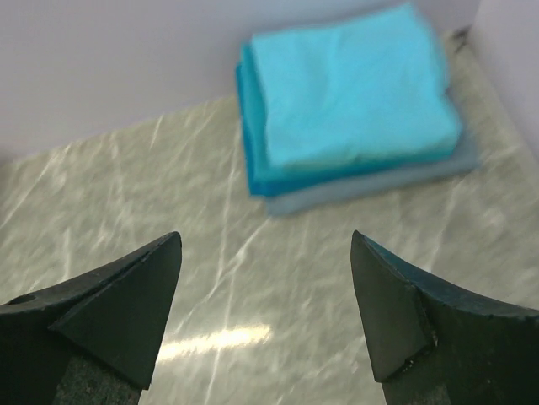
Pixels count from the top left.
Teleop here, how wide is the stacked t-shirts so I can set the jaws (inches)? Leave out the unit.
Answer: 9.7
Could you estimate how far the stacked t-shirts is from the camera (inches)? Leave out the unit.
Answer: 15.0
